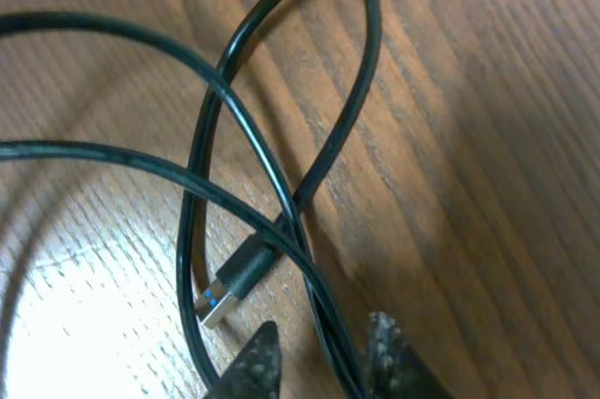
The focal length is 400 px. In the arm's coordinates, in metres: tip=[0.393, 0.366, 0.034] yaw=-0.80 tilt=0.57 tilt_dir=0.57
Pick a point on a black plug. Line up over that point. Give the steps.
Black plug: pixel (231, 289)
Where the gripper would land: (300, 335)
Offset right in the image ≈ -0.022 m
Offset up in the image ≈ 0.016 m
Image right, in the arm's axes = (cos(yaw), sin(yaw)) = (cos(-0.80), sin(-0.80)) = (0.697, -0.717)
Image up, in the arm's axes = (-sin(yaw), cos(yaw)) = (0.717, 0.697)
Move = offset right · image right + offset up · image up = -0.022 · (0.697, -0.717) + 0.016 · (0.717, 0.697) = (-0.004, 0.027) m
Goal = tip + move = (0.393, 0.366) + (-0.004, 0.027) = (0.389, 0.393) m
Distance to move = √((-0.004)² + 0.027²) = 0.027 m
Already lined up (within 0.02 m)? 0.027 ≥ 0.02, so no
